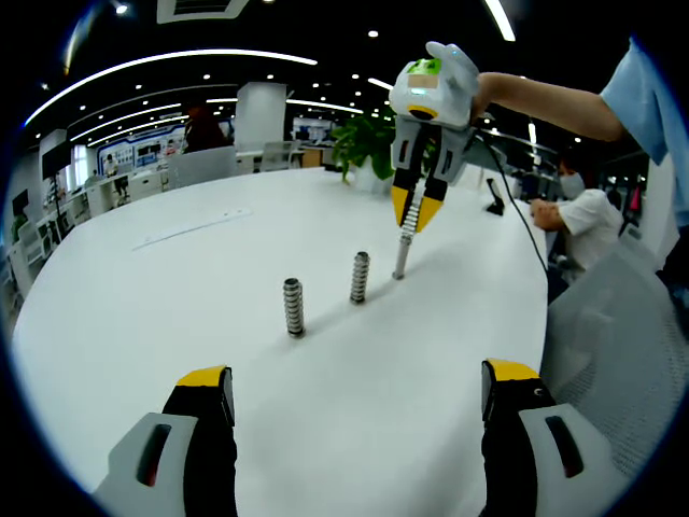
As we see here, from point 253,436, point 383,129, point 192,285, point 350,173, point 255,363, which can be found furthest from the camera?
point 350,173

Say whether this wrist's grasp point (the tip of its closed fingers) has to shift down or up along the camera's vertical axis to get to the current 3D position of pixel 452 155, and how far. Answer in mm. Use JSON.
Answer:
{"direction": "up", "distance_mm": 170}

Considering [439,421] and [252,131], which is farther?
[252,131]

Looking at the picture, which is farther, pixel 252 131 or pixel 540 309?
pixel 252 131

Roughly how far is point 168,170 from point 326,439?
143.0cm

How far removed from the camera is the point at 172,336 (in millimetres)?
167

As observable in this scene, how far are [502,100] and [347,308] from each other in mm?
337

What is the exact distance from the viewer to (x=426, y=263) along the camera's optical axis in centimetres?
34.6

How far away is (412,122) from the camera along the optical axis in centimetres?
21.0

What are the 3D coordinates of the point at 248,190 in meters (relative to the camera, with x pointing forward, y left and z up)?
(0.684, 0.355, 0.242)

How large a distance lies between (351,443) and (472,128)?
296 millimetres

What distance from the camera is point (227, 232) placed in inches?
15.09

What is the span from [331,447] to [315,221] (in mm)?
406

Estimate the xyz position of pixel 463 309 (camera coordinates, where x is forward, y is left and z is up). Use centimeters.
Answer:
(25.3, -13.3, -5.8)

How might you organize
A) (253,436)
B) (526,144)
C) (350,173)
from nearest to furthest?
(253,436), (350,173), (526,144)

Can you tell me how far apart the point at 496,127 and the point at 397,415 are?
21.100ft

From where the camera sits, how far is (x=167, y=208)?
1.657 feet

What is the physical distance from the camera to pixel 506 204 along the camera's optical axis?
40.44 inches

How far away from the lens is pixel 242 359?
0.168 meters

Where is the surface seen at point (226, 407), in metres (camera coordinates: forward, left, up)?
(0.070, 0.053, -0.060)

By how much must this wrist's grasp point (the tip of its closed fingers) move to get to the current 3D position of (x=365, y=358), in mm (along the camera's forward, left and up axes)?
(71, -6, -25)

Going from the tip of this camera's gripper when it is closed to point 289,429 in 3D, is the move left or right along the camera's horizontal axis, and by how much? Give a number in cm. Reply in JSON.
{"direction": "left", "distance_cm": 4.8}

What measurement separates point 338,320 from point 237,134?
538.2cm

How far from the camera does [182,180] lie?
96.7 cm

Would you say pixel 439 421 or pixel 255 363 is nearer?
pixel 439 421

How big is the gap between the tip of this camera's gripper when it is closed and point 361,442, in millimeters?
63

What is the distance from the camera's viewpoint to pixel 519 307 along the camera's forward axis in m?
0.259
